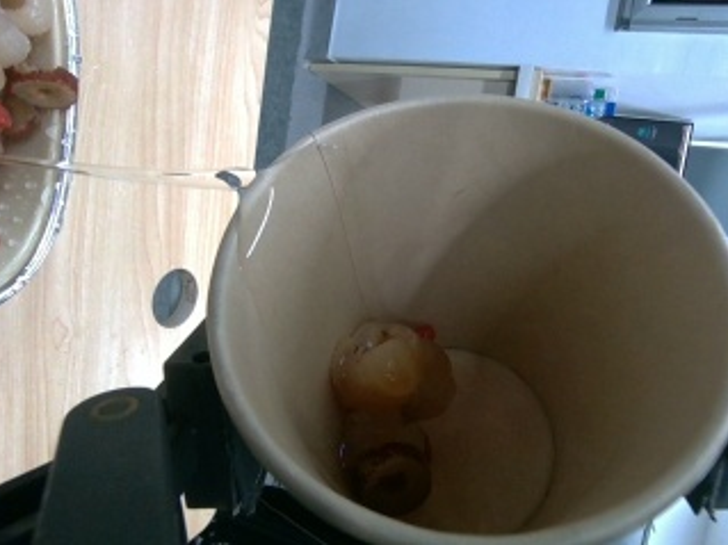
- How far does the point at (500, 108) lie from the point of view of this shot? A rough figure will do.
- The depth is 9 centimeters.
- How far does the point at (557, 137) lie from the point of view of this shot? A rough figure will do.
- The depth is 9 centimeters.
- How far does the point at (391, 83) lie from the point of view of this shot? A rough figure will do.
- The depth is 158 centimeters.
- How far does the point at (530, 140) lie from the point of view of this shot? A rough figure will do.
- The depth is 9 centimeters.
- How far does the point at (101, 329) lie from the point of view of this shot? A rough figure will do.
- The depth is 36 centimeters.
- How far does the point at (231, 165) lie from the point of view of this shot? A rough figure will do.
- The depth is 46 centimeters.
